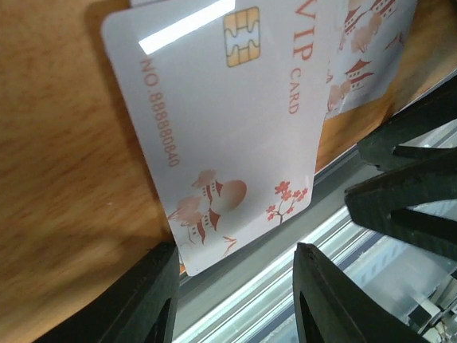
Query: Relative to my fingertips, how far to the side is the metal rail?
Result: Right by 0.004 meters
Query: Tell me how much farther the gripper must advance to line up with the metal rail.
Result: 0.030 meters
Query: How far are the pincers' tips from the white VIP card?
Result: 0.045 meters
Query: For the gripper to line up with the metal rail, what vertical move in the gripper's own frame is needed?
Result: Down by 0.063 meters
